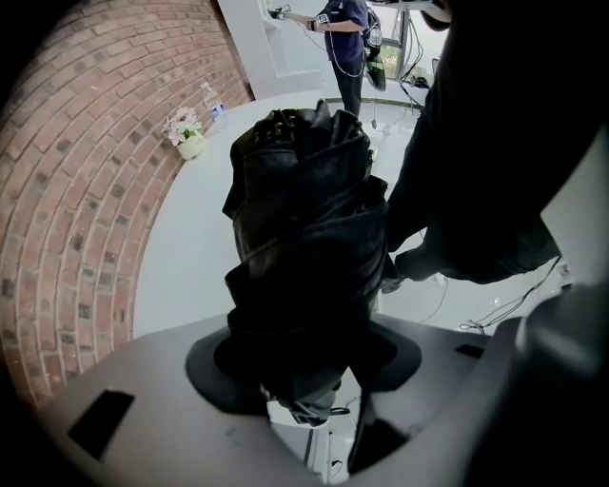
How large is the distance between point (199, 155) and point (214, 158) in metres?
0.13

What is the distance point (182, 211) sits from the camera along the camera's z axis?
1.173 feet

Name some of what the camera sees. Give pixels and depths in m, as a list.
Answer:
- umbrella (304, 219): 0.070 m

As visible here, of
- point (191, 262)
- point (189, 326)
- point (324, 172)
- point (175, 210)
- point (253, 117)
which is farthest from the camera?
point (253, 117)

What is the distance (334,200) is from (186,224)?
0.44 m

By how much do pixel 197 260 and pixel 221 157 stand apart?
0.37 meters

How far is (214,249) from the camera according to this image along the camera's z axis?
291 mm

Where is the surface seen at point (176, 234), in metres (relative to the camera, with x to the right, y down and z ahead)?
(-0.371, -0.018, 0.330)

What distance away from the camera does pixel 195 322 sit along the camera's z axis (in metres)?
0.23

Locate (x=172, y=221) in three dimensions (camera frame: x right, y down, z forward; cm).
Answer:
(-41.7, -6.1, 35.2)

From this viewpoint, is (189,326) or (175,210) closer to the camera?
(189,326)

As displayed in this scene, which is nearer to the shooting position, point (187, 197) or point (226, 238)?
point (226, 238)

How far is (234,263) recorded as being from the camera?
27.3 cm

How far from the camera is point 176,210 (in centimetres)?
36.6

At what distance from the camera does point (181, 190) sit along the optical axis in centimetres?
39.9

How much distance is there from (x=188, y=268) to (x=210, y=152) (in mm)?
455

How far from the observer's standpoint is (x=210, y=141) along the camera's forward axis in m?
0.49

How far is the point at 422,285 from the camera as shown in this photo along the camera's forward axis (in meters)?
0.82
